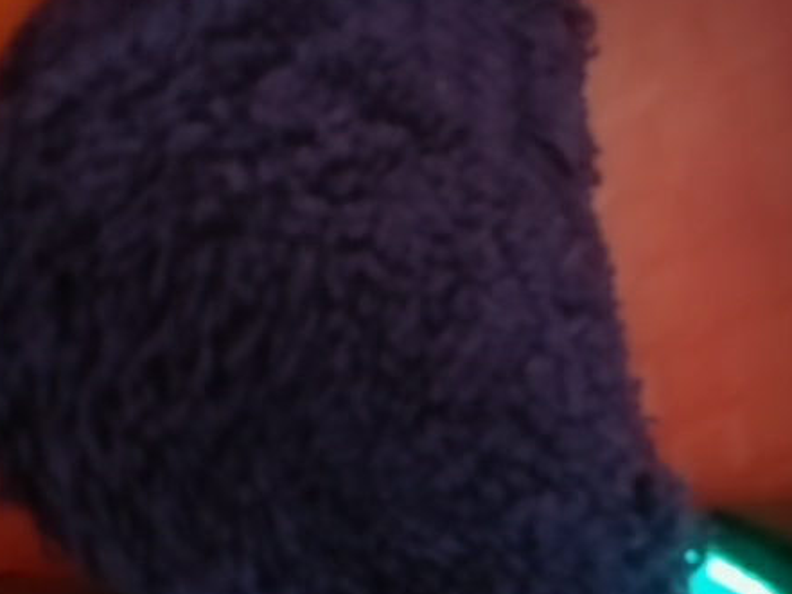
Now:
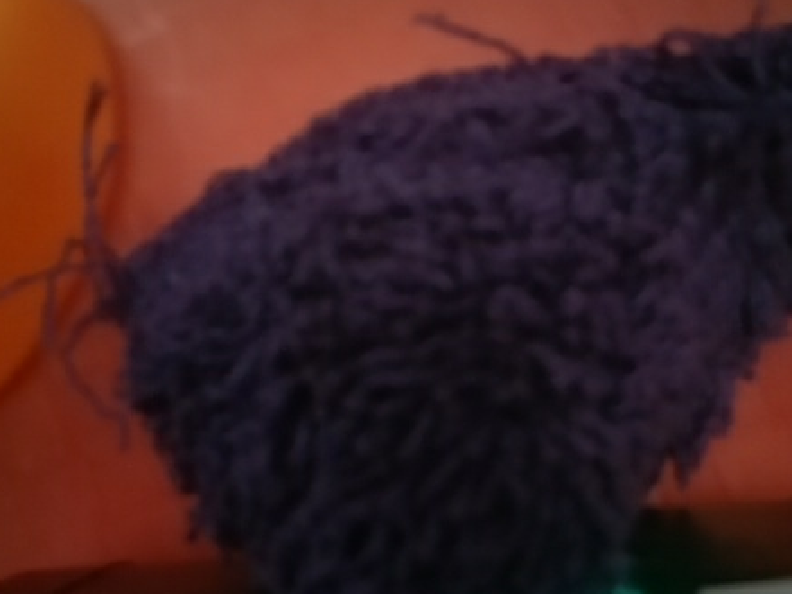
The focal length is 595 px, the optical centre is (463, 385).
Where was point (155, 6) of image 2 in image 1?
out of view
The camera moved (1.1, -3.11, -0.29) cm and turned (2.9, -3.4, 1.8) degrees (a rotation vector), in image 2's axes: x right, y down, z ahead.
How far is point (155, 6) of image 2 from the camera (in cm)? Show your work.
In image 1: out of view, so can't triangulate
Depth by eye: about 5.6 cm
